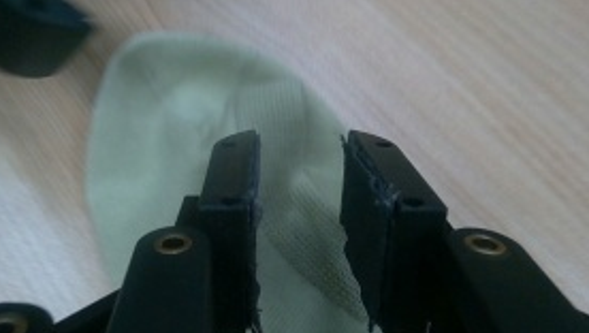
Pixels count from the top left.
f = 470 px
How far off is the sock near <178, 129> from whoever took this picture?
11.8 cm
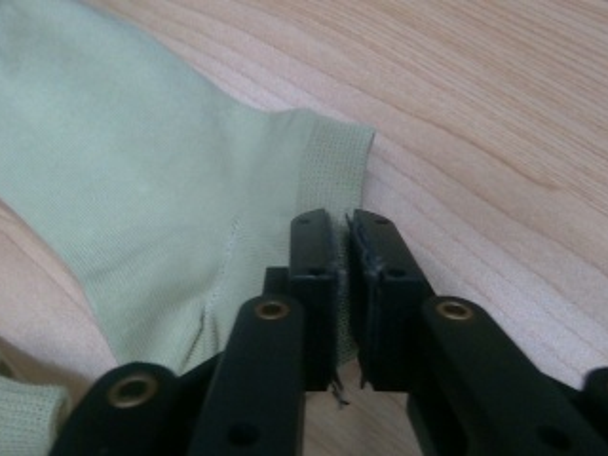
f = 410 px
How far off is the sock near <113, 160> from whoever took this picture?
11.3 cm
